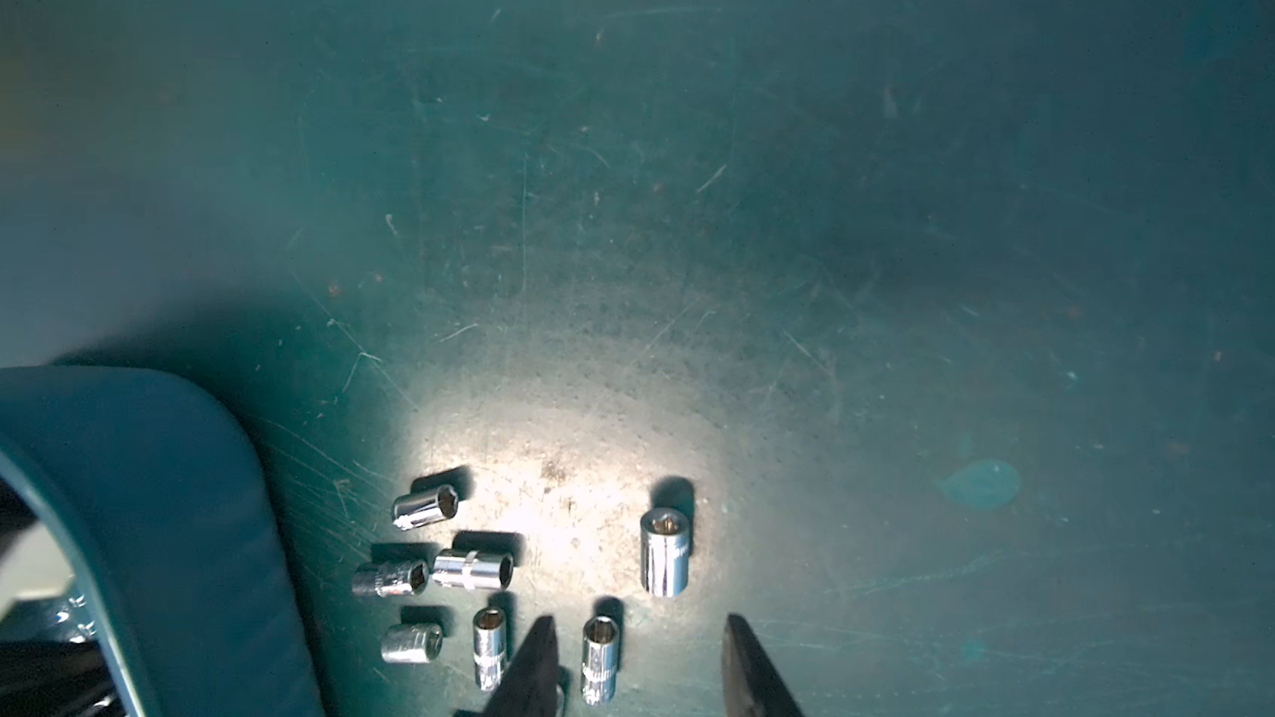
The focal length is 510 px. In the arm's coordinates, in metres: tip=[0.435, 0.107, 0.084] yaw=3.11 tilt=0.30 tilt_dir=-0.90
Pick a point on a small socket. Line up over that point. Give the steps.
Small socket: at (424, 508)
Spot straight below the gripper: (671, 485)
Error right in the image ≈ -0.085 m
Error up in the image ≈ -0.013 m
Image right, in the arm's axes = (cos(yaw), sin(yaw)) = (cos(3.11), sin(3.11)) = (-1.000, 0.032)
Image up, in the arm's axes = (-sin(yaw), cos(yaw)) = (-0.032, -1.000)
Move = error right × image right + error up × image up = -0.085 × (-1.000, 0.032) + (-0.013) × (-0.032, -1.000) = (0.085, 0.010) m
Goal = tip + move = (0.435, 0.107) + (0.085, 0.010) = (0.520, 0.117) m
Length of the move = √(0.085² + 0.010²) = 0.086 m
Lined up before moving (within 0.02 m)? 0.086 ≥ 0.02, so no
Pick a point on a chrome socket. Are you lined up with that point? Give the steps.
Chrome socket: at (665, 527)
Spot straight below the gripper: (671, 485)
Error right in the image ≈ -0.001 m
Error up in the image ≈ -0.011 m
Image right, in the arm's axes = (cos(yaw), sin(yaw)) = (cos(3.11), sin(3.11)) = (-1.000, 0.032)
Image up, in the arm's axes = (-sin(yaw), cos(yaw)) = (-0.032, -1.000)
Move = error right × image right + error up × image up = -0.001 × (-1.000, 0.032) + (-0.011) × (-0.032, -1.000) = (0.001, 0.011) m
Goal = tip + move = (0.435, 0.107) + (0.001, 0.011) = (0.436, 0.118) m
Length of the move = √(0.001² + 0.011²) = 0.011 m
Lined up (within 0.02 m)? 0.011 < 0.02, so yes
